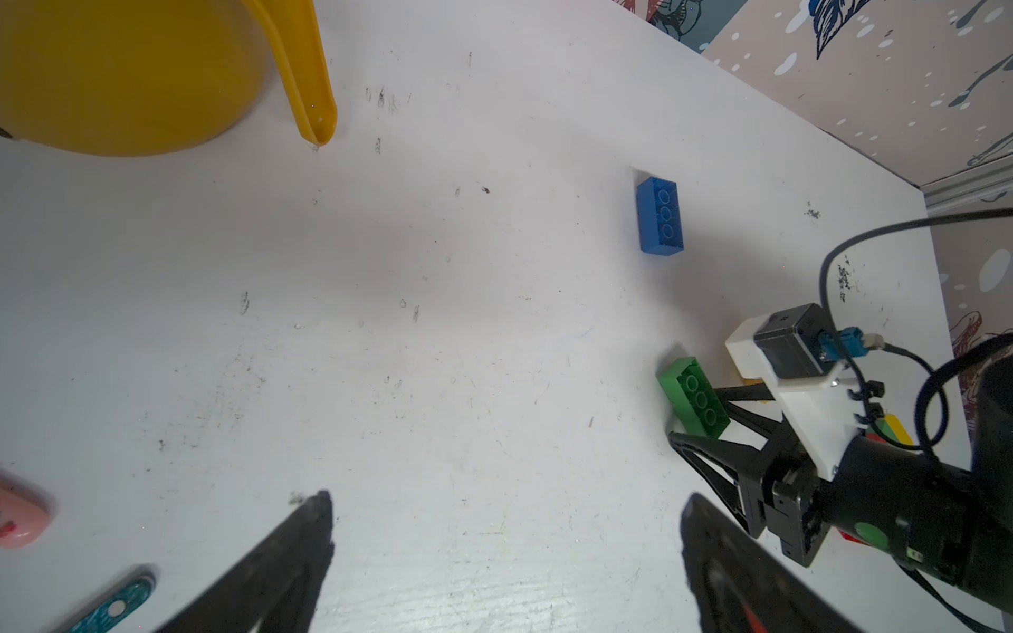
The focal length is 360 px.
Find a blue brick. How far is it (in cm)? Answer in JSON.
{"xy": [661, 217], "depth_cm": 32.4}
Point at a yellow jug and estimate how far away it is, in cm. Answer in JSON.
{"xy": [125, 77], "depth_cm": 14.9}
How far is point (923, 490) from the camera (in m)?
0.192
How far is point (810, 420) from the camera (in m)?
0.219
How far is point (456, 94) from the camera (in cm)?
28.9
